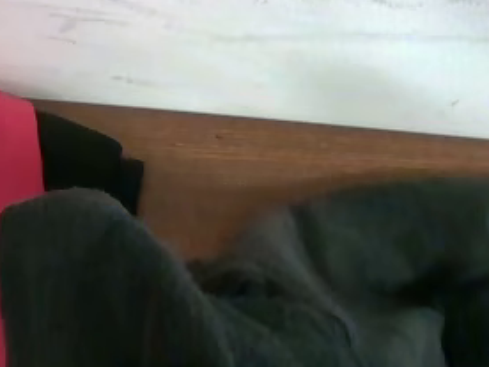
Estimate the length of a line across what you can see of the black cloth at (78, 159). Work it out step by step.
Real size ≈ 5.7 cm
Edges: (40, 149), (141, 177)
Size in pixels = √((141 − 40)² + (177 − 149)²) = 105 px
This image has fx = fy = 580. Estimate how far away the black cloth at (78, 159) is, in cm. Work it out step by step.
Depth = focal length × real size / size in pixels = 580 × 5.7 / 105 = 31.5 cm
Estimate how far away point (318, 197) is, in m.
0.341
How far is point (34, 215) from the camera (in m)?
0.115
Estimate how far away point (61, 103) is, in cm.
34.5
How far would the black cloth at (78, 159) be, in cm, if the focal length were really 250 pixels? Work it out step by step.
Depth = focal length × real size / size in pixels = 250 × 5.7 / 105 = 13.6 cm
